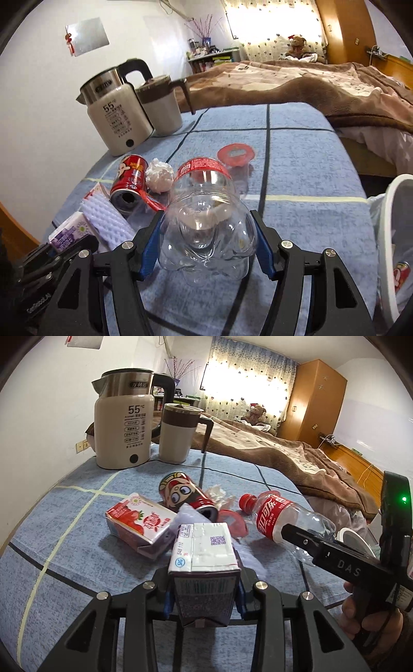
Between the lidded cup at (x=179, y=433) and the red can at (x=186, y=498), the one lying at greater depth is the lidded cup.
Comparing pixel (x=105, y=546) with the cream electric kettle at (x=123, y=424), the nearer to the camera is pixel (x=105, y=546).
The real-world distance between the cream electric kettle at (x=123, y=424) and the red can at (x=186, y=498) is approximately 21.5 cm.
Comparing pixel (x=91, y=421) with the strawberry milk carton at (x=139, y=523), the object at greater depth is pixel (x=91, y=421).
The range offset of pixel (x=307, y=427) beyond pixel (x=136, y=513) is 140.8 cm.
For pixel (x=72, y=539) versus pixel (x=298, y=604), closer to the camera is pixel (x=298, y=604).
From where the picture was taken, pixel (x=300, y=516) is about 16.5 cm away.
